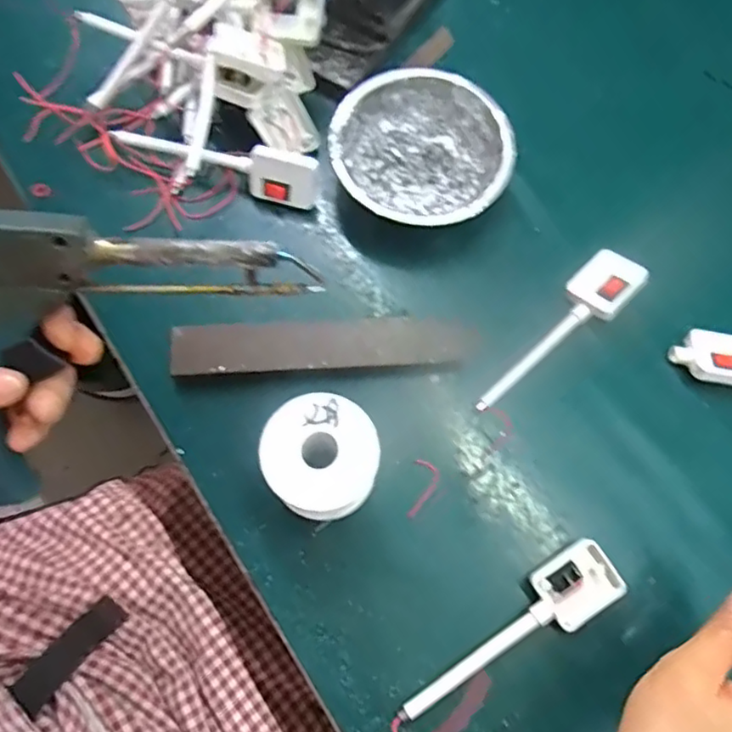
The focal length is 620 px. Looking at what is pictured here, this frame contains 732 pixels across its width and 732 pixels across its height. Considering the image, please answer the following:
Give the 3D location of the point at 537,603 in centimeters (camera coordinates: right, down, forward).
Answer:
(10.5, 14.5, 38.2)

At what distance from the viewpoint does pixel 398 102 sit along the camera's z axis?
1.553ft

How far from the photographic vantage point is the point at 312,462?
1.160 feet

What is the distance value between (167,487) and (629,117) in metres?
0.497

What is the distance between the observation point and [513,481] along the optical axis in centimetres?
41.5

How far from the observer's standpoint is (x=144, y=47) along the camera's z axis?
46.4 centimetres

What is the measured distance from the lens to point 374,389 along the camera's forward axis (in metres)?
0.420

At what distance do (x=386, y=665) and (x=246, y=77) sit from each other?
16.11 inches

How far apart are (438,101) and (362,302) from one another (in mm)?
170

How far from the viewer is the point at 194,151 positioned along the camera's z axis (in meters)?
0.437

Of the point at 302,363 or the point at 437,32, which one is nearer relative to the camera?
the point at 302,363

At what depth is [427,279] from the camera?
1.512 feet

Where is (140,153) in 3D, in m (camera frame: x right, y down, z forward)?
(-0.168, -0.158, 0.465)

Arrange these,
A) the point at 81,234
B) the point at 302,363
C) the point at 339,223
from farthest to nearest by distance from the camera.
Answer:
the point at 339,223 → the point at 302,363 → the point at 81,234

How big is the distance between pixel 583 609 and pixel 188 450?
0.270 metres

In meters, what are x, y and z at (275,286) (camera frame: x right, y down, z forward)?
(-0.045, -0.040, 0.313)

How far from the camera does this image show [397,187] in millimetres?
472

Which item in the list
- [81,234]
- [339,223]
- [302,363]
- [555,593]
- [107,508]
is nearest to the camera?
[81,234]

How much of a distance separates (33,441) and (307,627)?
194mm

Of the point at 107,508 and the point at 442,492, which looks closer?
the point at 442,492

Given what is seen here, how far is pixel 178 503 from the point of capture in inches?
20.80

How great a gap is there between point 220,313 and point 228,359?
0.033 meters

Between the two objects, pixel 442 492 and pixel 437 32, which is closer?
pixel 442 492
